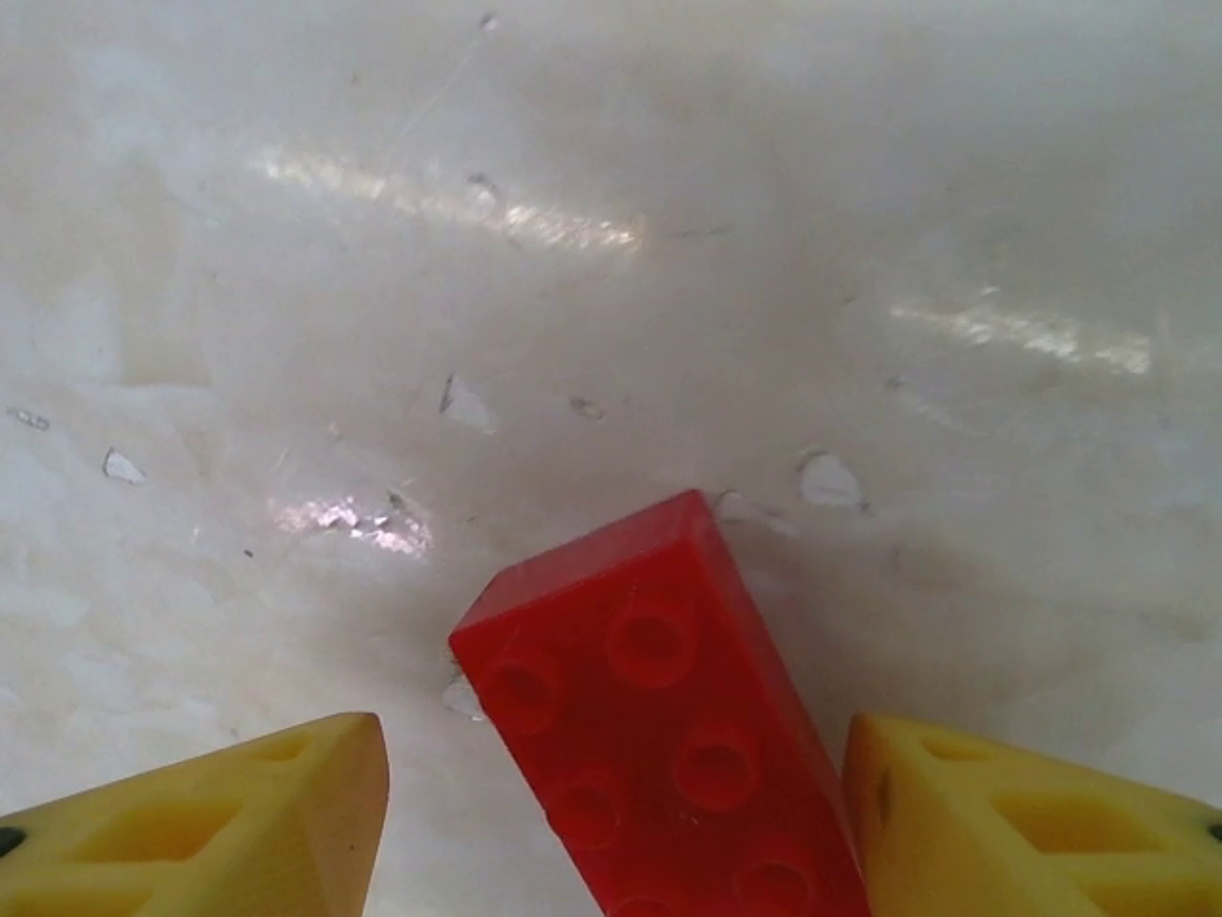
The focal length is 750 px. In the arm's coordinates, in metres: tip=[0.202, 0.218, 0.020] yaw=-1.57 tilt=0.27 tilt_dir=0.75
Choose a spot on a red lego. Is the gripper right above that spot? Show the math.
Red lego: pixel (617, 654)
Going straight down, the gripper lands at: (616, 750)
Gap right in the image ≈ 0.002 m
Gap up in the image ≈ 0.018 m
Image right, in the arm's axes = (cos(yaw), sin(yaw)) = (cos(-1.57), sin(-1.57)) = (0.001, -1.000)
Image up, in the arm's axes = (-sin(yaw), cos(yaw)) = (1.000, 0.001)
Move = gap right · image right + gap up · image up = 0.002 · (0.001, -1.000) + 0.018 · (1.000, 0.001) = (0.018, -0.002) m
Goal = tip + move = (0.202, 0.218) + (0.018, -0.002) = (0.220, 0.216) m
Length of the move = √(0.018² + (-0.002)²) = 0.018 m
Lined up (within 0.02 m)? 0.018 < 0.02, so yes
